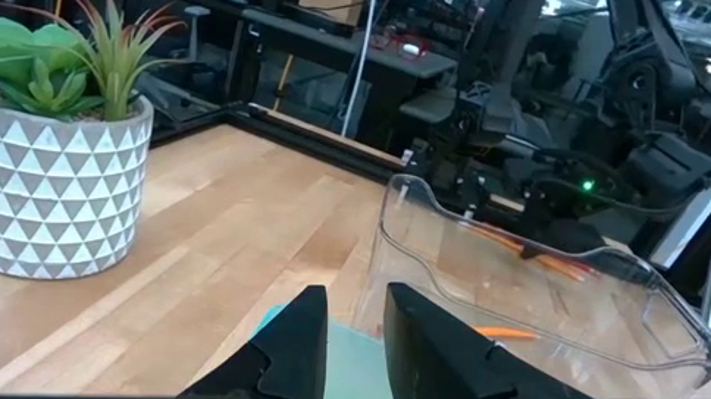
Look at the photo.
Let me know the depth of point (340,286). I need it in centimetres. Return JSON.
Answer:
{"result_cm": 44}
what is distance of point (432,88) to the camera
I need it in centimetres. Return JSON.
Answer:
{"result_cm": 112}
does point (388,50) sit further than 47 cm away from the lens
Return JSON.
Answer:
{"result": true}
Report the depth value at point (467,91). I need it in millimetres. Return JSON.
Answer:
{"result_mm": 663}
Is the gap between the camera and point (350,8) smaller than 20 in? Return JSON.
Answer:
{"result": false}
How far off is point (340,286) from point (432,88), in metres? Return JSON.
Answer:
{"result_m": 0.78}
